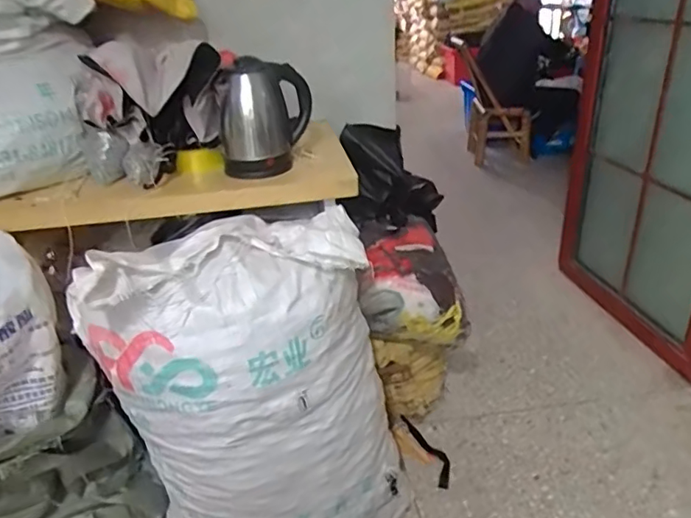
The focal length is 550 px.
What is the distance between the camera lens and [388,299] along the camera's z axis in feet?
4.209

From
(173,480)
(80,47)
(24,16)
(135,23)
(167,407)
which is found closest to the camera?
(167,407)

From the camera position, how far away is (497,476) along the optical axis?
140.3cm

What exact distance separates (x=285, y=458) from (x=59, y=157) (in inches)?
32.01

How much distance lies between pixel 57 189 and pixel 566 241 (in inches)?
72.83

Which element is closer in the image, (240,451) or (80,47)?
(240,451)

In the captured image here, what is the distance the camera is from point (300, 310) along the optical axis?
973mm

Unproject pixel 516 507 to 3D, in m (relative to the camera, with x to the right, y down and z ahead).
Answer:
(0.410, 0.595, 1.315)

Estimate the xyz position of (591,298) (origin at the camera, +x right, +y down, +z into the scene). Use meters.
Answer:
(0.932, 0.149, 2.082)

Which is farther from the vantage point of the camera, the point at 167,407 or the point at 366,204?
the point at 366,204

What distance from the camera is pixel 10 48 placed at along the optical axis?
1.196 m

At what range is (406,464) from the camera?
1.419 metres

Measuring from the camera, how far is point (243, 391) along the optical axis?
0.921m

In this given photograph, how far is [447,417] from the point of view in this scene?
1584mm

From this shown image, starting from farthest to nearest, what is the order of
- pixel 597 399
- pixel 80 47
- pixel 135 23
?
pixel 597 399 > pixel 135 23 > pixel 80 47

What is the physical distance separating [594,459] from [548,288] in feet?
2.936

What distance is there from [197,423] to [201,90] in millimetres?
677

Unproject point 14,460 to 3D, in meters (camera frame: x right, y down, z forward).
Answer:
(-0.562, 0.343, 0.932)

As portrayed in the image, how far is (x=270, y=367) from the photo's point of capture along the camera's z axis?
941 millimetres

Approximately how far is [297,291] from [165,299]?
8.78 inches

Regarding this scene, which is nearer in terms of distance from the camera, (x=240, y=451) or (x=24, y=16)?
(x=240, y=451)

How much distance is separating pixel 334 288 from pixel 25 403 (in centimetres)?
58.5

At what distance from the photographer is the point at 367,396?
1078 millimetres
